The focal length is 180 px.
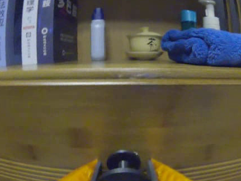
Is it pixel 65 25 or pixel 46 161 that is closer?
pixel 46 161

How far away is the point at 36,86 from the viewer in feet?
0.453

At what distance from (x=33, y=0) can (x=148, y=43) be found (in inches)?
10.41

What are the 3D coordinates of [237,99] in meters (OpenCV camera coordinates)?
(0.108, 0.009, 0.144)

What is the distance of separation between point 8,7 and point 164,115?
36.4 centimetres

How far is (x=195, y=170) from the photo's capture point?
154 mm

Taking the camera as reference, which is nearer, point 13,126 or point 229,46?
point 13,126

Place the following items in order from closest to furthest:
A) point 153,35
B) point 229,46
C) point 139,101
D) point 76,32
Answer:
point 139,101, point 229,46, point 153,35, point 76,32

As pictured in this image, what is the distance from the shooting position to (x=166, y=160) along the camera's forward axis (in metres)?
0.152

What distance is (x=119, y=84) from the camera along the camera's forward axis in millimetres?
139

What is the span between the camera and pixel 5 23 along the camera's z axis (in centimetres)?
28.5

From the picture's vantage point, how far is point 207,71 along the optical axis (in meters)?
0.146

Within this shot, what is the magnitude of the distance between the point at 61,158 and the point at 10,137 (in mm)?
56

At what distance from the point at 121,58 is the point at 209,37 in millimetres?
313

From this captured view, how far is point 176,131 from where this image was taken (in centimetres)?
14.7

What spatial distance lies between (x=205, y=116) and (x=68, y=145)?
0.403ft

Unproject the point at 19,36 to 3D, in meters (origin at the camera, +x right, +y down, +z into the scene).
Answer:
(-0.215, -0.132, 0.334)

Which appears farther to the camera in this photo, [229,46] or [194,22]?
[194,22]

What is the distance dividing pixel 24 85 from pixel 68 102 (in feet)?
0.138

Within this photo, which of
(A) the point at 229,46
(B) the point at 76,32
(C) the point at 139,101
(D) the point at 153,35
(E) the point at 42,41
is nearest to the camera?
(C) the point at 139,101

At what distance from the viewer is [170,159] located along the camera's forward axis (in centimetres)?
15.2

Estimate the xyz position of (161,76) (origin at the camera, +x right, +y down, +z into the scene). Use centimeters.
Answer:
(3.3, -1.3, 14.3)

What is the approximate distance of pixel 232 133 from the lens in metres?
0.150
